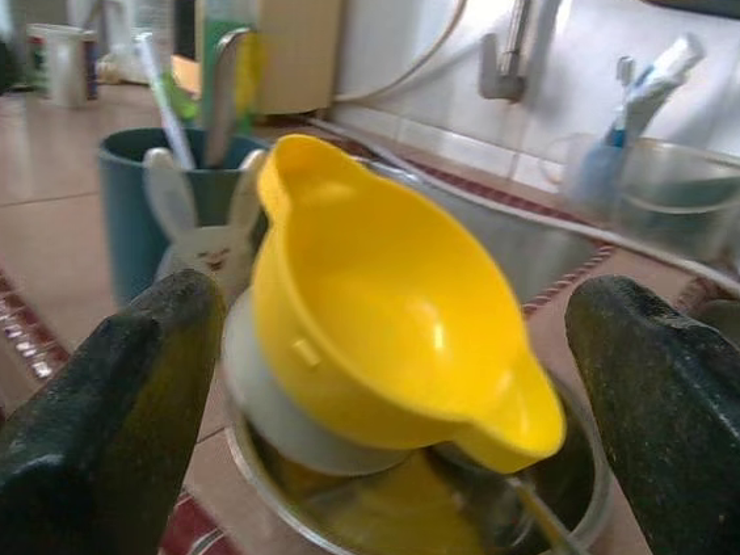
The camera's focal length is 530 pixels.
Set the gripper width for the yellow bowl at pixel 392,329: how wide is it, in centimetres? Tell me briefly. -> Width-wise, the yellow bowl at pixel 392,329 comes in at 11.7 cm.
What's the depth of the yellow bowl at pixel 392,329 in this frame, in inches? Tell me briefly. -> In camera coordinates, the yellow bowl at pixel 392,329 has a depth of 8.8 in.
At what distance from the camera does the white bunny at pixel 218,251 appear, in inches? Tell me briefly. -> The depth of the white bunny at pixel 218,251 is 9.1 in.
